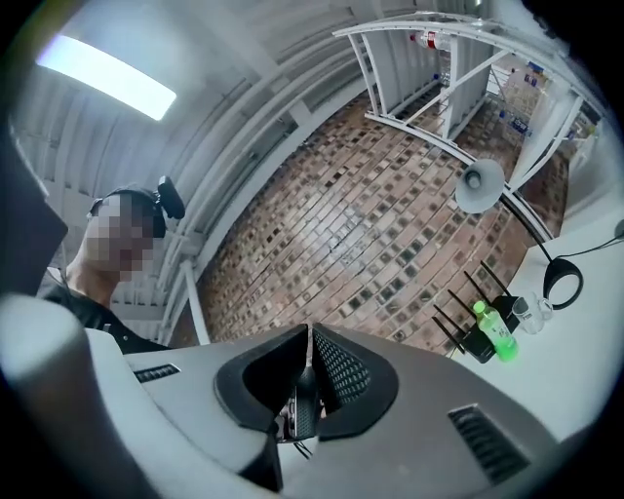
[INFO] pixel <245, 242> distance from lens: 120.4 cm
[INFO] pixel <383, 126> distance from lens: 80.5 cm
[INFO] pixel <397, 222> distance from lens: 67.4 cm
